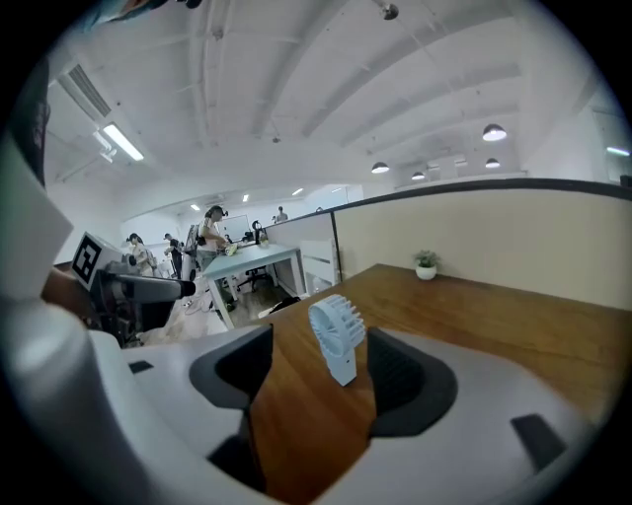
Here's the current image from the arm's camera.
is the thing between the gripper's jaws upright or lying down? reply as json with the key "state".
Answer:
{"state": "upright"}
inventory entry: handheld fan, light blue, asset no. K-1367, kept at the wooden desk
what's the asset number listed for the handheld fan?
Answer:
the asset number listed is K-1367.
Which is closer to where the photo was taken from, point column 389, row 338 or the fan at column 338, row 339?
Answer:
Point column 389, row 338
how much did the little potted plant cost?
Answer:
can't tell from the photo
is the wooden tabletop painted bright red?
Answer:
no, it has a brown wood finish.
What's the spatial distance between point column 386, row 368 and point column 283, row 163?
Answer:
461.5 centimetres
